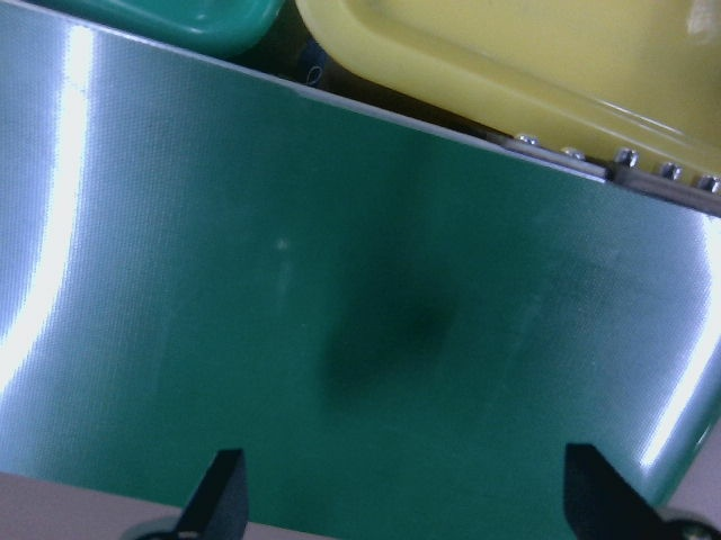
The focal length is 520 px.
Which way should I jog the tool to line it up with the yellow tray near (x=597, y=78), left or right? Right for the yellow tray near (x=597, y=78).
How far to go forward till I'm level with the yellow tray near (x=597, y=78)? Roughly 63 mm ahead of the tips.
